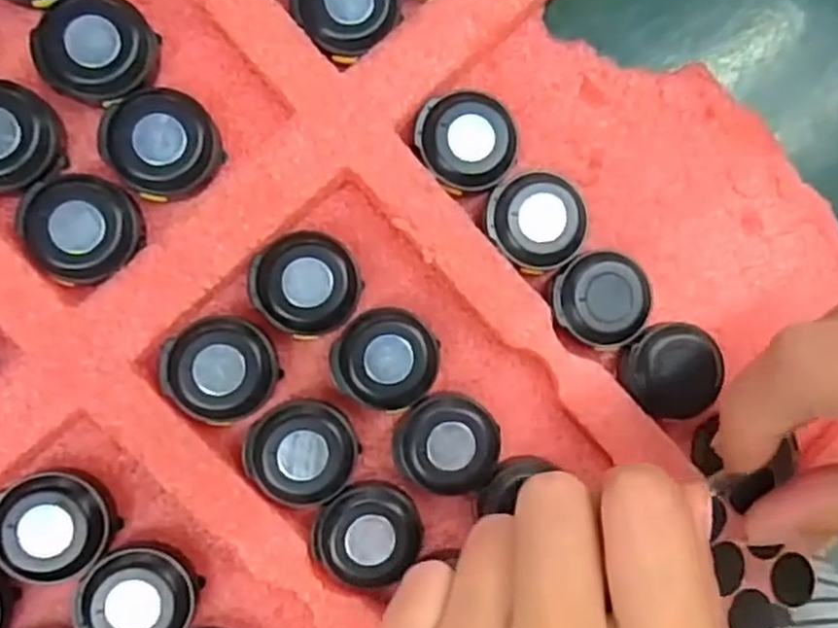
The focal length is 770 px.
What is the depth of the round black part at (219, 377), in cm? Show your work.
Edge pixels: (158, 373), (281, 373)
Real size ~ 3.5 cm
Apparent size = 281 - 158 = 123 px
Depth = focal length * real size / apparent size = 770 * 3.5 / 123 = 21.9 cm
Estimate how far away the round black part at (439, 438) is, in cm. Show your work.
Edge pixels: (392, 444), (500, 444)
Real size ~ 3.2 cm
Apparent size = 500 - 392 = 108 px
Depth = focal length * real size / apparent size = 770 * 3.2 / 108 = 22.8 cm
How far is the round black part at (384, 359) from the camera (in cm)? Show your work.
Edge pixels: (329, 359), (439, 359)
Real size ~ 3.2 cm
Apparent size = 439 - 329 = 110 px
Depth = focal length * real size / apparent size = 770 * 3.2 / 110 = 22.4 cm
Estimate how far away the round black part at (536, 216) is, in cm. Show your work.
Edge pixels: (484, 222), (587, 222)
Real size ~ 3.1 cm
Apparent size = 587 - 484 = 103 px
Depth = focal length * real size / apparent size = 770 * 3.1 / 103 = 23.2 cm
